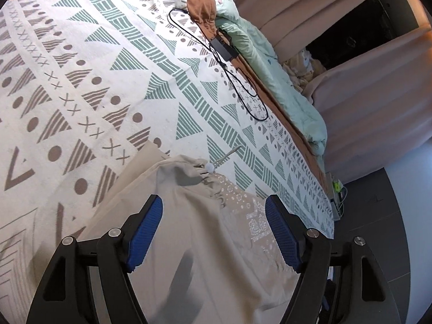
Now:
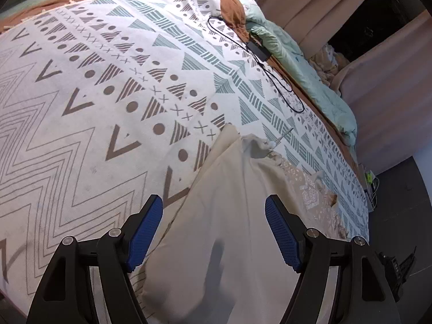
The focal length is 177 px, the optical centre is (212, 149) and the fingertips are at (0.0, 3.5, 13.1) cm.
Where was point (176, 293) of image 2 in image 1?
out of view
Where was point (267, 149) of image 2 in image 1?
[199, 175]
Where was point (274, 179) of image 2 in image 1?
[204, 214]
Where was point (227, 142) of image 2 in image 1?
[141, 167]
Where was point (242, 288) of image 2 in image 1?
out of view
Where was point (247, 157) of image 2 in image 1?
[170, 185]
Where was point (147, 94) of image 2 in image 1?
[51, 107]
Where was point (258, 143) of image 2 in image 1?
[184, 169]
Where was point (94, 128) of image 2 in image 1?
out of view
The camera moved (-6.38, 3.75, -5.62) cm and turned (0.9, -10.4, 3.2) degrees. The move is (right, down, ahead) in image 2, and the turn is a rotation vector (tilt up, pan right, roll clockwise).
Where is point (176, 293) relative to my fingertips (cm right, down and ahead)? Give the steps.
Match in image 1: out of view, so can't triangulate
Estimated depth: about 12.6 cm
Right of the camera: about -3.5 cm
Down from the camera: about 13.9 cm
Offset = (right, down, depth) - fingertips = (-3.5, 13.9, 12.6) - (0.0, 3.5, 13.1) = (-3.5, 10.4, -0.5) cm
Between the fingers? no
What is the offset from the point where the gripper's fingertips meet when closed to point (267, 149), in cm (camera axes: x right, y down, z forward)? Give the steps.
Match in image 1: (199, 175)
Lens distortion: too large to triangulate
Estimated depth: about 28.8 cm
Right of the camera: about 9.3 cm
Down from the camera: about -0.1 cm
Offset = (right, down, depth) - fingertips = (9.3, -0.1, 28.8) - (0.0, 3.5, 13.1) = (9.3, -3.6, 15.7) cm
Between the fingers? no
